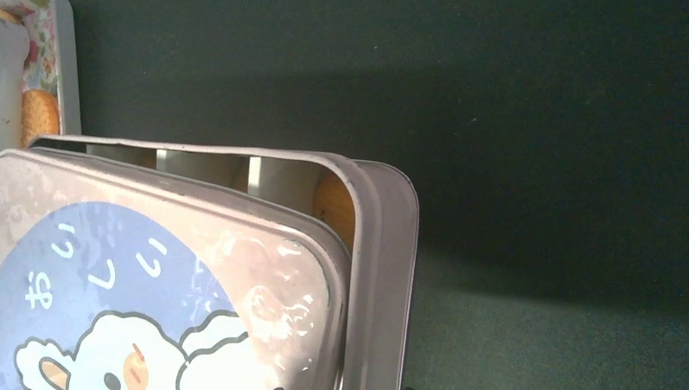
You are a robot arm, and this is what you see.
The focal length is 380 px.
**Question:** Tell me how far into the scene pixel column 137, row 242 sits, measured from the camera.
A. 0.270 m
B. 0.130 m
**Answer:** B.

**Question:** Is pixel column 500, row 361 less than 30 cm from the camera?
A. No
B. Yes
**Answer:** B.

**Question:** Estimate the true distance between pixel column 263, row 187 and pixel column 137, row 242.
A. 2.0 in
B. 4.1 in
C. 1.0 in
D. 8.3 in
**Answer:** A.

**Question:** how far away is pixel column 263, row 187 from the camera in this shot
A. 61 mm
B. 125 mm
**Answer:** B.

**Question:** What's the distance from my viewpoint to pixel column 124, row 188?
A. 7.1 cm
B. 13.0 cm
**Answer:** B.

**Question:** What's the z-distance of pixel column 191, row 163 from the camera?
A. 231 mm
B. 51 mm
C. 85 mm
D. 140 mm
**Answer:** D.

